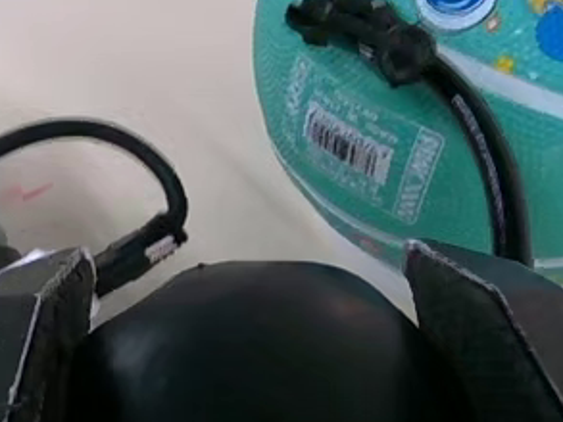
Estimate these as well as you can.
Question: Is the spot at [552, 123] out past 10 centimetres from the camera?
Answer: yep

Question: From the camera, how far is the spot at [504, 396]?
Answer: Roughly 7.4 centimetres.

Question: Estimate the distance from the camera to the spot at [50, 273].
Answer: Estimated at 8.3 centimetres.

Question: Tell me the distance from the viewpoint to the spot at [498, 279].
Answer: 8.0 centimetres, roughly.

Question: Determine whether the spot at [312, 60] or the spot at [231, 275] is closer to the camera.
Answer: Looks like the spot at [231, 275].

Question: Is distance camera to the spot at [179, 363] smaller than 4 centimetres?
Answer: nope

